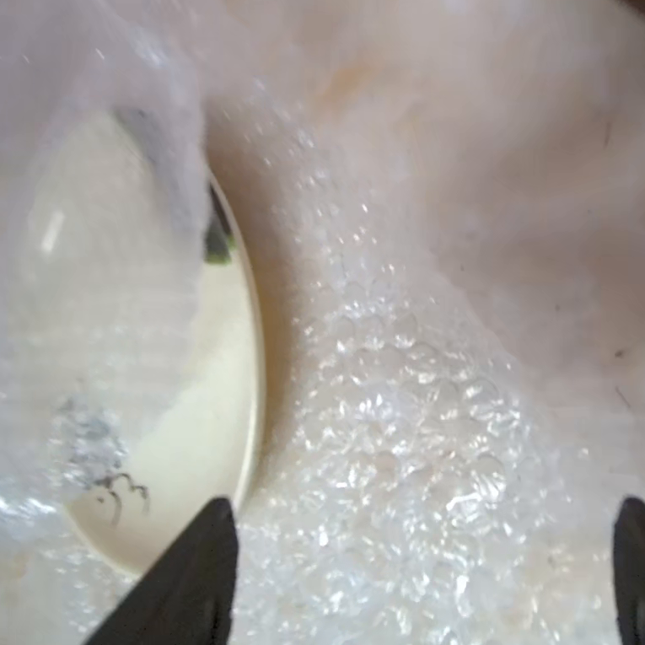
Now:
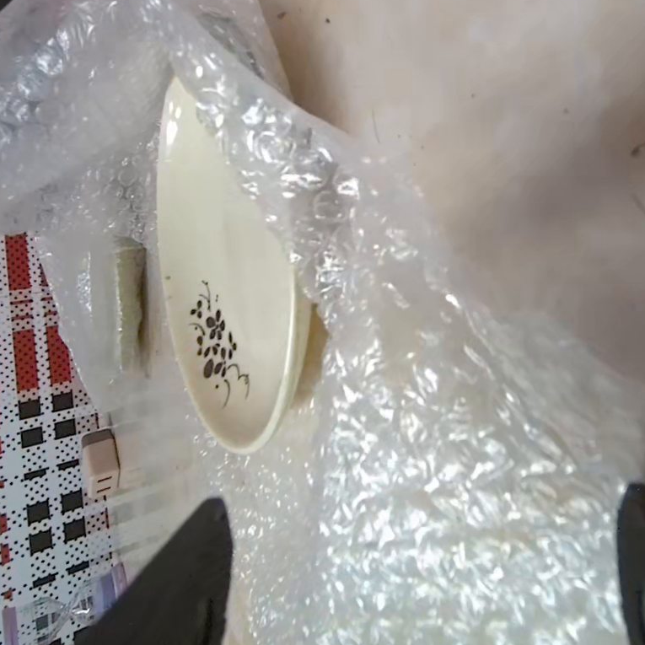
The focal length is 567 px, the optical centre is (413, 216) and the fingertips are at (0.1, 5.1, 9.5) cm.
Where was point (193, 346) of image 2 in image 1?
[58, 451]
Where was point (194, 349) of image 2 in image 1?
[60, 454]
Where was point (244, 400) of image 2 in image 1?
[143, 515]
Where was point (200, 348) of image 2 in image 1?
[72, 454]
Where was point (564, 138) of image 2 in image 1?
[555, 329]
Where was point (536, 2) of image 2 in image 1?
[531, 210]
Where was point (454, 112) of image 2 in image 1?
[443, 281]
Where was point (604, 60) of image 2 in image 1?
[594, 276]
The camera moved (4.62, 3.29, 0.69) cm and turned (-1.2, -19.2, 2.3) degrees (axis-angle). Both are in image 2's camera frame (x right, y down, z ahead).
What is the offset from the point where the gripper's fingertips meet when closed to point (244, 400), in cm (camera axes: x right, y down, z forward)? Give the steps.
Same point in image 1: (143, 515)
Lens distortion: small
Without the rotation = (143, 515) rotated by (1.2, 19.2, -2.3) degrees = (363, 480)
Disparity in x = 363 - 244 = 119 px
Pixels from centre = 363 - 413 = -50 px
Depth = (focal length * move right - pixels from centre * move ahead) / disparity = (567 * 4.62 - (-50) * 0.69) / 119 = (2619.54 - (-34.5)) / 119 = 2654.04 / 119 = 22.3 cm
Right of the camera: about -6.7 cm
Down from the camera: about 6.8 cm
Offset = (right, down, depth) - fingertips = (-6.7, 6.8, 22.3) - (0.1, 5.1, 9.5) = (-6.8, 1.7, 12.8) cm
Between the fingers? no
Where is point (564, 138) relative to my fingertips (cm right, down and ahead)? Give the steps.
Same point in image 1: (555, 329)
Lens distortion: small
Without the rotation = (555, 329) rotated by (1.2, 19.2, -2.3) degrees = (789, 323)
Disparity in x = 789 - 564 = 225 px
Pixels from centre = 789 - 413 = 376 px
Depth = (focal length * move right - pixels from centre * move ahead) / disparity = (567 * 4.62 - 376 * 0.69) / 225 = (2619.54 - 259.44) / 225 = 2360.1 / 225 = 10.5 cm
Right of the camera = (x - centre x) * depth / focal length = (564 - 413) * 10.5 / 567 = 2.8 cm
Down from the camera = (y - centre y) * depth / focal length = (138 - 216) * 10.5 / 567 = -1.4 cm
Offset = (right, down, depth) - fingertips = (2.8, -1.4, 10.5) - (0.1, 5.1, 9.5) = (2.7, -6.5, 1.0) cm
Between the fingers? no
